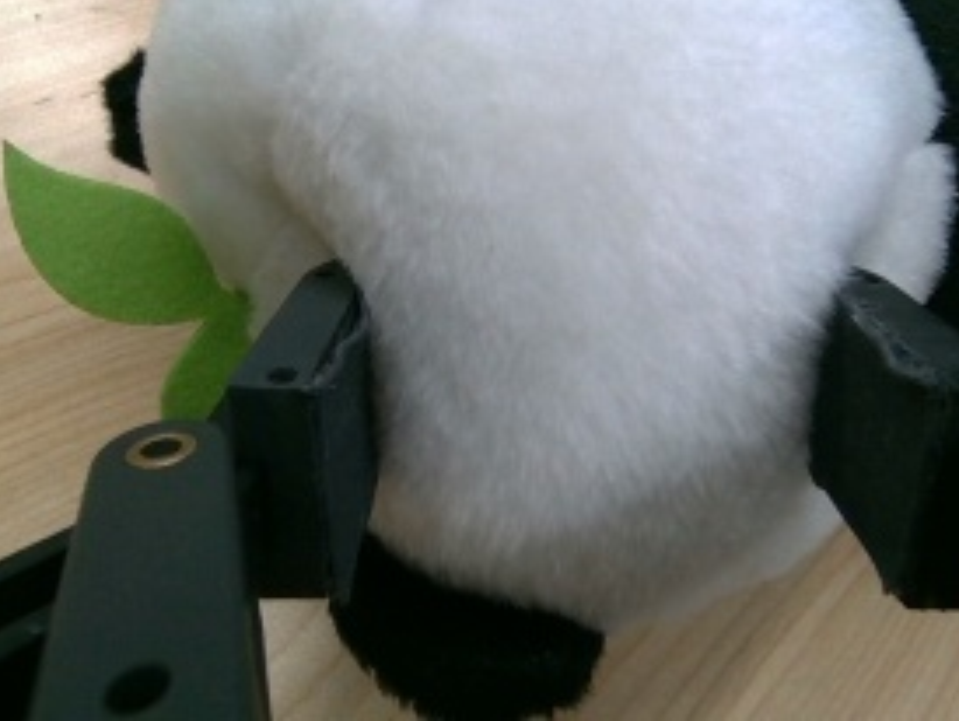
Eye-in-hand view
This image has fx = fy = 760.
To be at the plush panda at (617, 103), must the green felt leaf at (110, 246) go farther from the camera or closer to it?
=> Closer.
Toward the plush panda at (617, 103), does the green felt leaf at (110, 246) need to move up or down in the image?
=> Up.
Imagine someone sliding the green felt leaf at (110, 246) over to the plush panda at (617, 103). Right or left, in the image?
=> Right.
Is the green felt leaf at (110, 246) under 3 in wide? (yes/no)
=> Yes.
